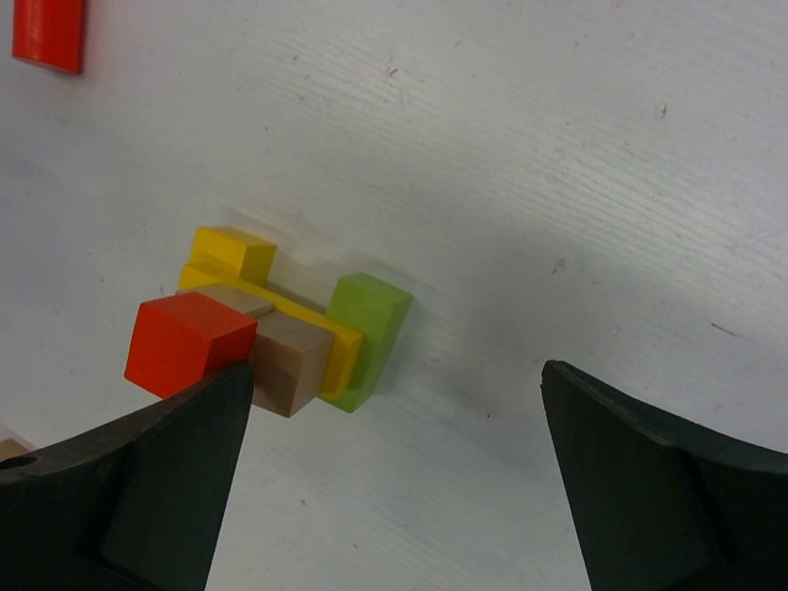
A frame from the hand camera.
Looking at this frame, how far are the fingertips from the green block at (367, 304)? 3.8 centimetres
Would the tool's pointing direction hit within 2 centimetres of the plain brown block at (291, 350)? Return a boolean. false
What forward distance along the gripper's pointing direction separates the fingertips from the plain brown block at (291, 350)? 0.5 centimetres
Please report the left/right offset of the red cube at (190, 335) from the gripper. 6.0 centimetres left
